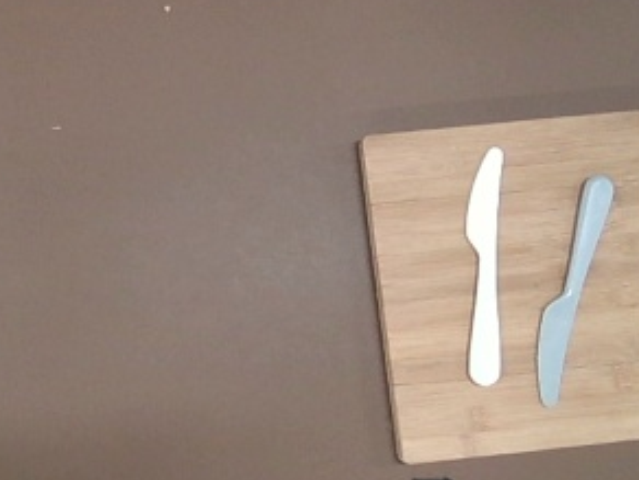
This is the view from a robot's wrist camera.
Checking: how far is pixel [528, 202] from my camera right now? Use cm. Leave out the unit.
64.8
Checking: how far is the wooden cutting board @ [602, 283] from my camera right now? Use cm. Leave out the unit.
65.0
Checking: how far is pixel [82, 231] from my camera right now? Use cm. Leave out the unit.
61.4
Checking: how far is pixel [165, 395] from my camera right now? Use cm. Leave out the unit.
61.1
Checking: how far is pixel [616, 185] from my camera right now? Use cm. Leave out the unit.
66.0
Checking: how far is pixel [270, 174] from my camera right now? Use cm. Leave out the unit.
63.7
